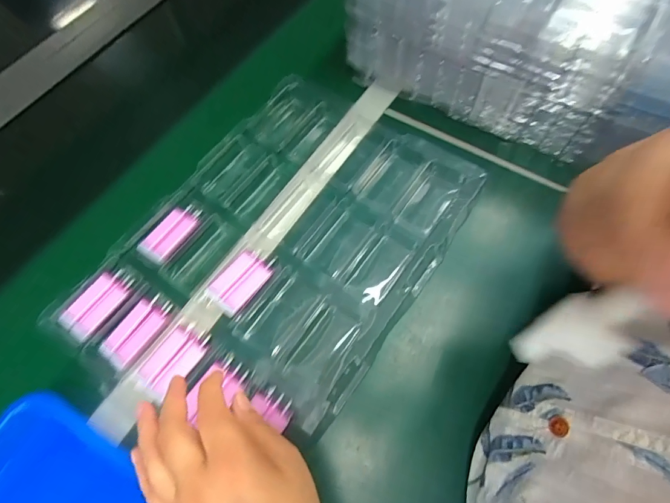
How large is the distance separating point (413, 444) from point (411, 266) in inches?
8.47

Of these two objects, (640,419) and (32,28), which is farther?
(32,28)

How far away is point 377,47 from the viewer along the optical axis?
465mm

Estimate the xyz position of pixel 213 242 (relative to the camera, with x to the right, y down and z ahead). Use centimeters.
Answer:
(-14.1, -1.0, 43.4)

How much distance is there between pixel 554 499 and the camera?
21.3 cm

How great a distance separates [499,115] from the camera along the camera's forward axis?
0.441 m

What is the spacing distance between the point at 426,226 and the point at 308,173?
15.0cm

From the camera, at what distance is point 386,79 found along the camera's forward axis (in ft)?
1.650

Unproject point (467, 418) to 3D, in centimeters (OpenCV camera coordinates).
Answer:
(15.3, 19.3, 43.2)

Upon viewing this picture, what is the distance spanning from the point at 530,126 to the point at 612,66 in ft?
0.324

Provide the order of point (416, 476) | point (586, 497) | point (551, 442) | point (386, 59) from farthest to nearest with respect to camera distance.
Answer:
1. point (386, 59)
2. point (416, 476)
3. point (551, 442)
4. point (586, 497)

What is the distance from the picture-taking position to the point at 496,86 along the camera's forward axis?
40.7 centimetres

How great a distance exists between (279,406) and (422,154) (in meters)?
0.315

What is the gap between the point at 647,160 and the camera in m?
0.155

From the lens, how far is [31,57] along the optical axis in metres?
1.544

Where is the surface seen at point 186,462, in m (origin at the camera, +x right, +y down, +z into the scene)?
(-0.090, 0.127, 0.226)

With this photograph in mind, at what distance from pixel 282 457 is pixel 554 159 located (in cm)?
43.4

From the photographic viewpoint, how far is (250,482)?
21.3 centimetres

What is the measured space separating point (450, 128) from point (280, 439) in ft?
1.313

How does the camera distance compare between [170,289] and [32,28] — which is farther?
[32,28]

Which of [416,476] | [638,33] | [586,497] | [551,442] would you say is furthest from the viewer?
[416,476]

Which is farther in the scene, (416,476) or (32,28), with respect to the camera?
(32,28)

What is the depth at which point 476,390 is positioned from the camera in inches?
17.13
